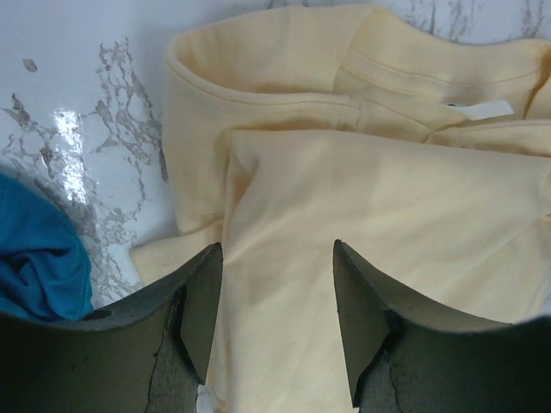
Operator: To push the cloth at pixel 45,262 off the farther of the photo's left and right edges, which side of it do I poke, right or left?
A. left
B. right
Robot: A
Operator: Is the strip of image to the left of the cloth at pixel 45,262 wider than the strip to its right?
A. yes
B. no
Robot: B
